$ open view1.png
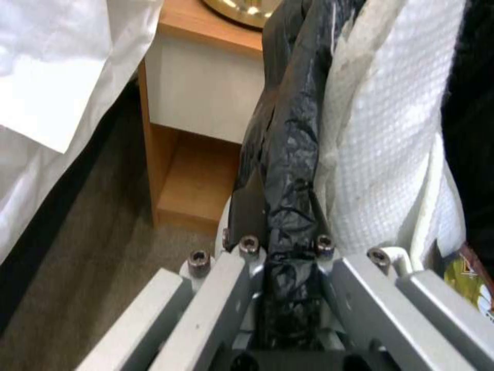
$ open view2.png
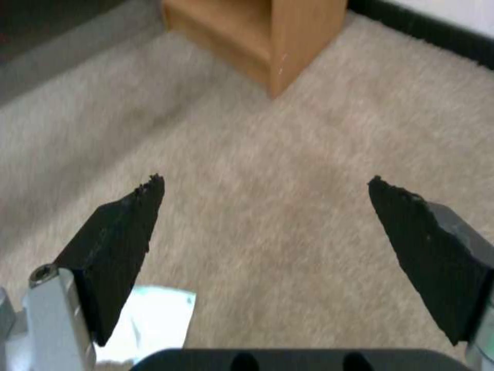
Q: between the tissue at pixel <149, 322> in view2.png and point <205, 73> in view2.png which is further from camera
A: point <205, 73> in view2.png
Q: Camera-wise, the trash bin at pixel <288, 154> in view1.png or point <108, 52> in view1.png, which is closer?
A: trash bin at pixel <288, 154> in view1.png
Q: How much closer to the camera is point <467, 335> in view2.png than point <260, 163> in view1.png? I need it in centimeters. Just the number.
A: 3.8
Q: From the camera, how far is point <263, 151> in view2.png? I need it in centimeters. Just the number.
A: 48.1
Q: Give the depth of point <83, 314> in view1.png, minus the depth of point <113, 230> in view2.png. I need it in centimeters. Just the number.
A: 46.8
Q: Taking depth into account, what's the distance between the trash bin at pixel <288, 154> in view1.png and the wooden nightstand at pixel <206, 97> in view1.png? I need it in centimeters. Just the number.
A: 36.1
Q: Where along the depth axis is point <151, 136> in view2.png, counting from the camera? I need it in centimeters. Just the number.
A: 51.6
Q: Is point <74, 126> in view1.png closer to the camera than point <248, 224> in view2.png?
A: Yes.
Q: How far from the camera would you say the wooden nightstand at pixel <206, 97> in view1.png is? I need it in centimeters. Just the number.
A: 43.6
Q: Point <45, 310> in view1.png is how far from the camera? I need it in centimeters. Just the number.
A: 54.2
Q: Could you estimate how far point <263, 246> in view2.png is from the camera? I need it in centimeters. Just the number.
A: 38.6
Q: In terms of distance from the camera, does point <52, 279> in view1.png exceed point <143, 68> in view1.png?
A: Yes.
